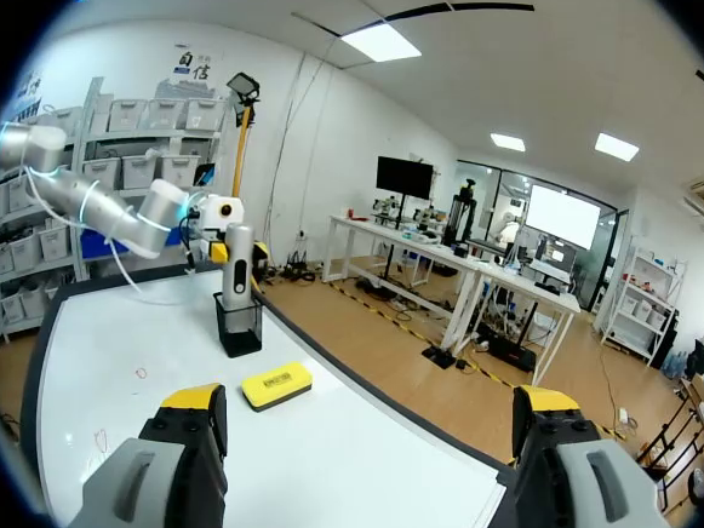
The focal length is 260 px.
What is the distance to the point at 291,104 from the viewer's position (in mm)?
2380

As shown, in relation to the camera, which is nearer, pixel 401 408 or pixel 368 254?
pixel 401 408

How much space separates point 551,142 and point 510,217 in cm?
195.7

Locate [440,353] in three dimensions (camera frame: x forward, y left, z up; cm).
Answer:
(181.1, -68.2, -68.8)

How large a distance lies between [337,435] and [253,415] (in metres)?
0.12

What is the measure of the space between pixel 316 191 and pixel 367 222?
2.717 feet

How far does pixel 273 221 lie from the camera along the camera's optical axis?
9.022 ft

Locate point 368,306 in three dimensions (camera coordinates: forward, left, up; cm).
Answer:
(245.3, -16.3, -41.7)

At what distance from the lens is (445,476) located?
22.9 centimetres

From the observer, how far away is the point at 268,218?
8.862ft

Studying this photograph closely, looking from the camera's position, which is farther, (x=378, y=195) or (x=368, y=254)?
(x=368, y=254)

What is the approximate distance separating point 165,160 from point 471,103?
11.772ft

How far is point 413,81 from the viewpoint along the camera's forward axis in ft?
8.65

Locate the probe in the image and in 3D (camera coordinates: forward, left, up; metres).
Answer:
[236,259], at (0.374, 0.181, 0.009)

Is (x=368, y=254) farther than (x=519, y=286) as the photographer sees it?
Yes

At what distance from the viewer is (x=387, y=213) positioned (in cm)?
325.6

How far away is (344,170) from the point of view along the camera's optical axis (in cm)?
323.8

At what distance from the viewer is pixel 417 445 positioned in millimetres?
285
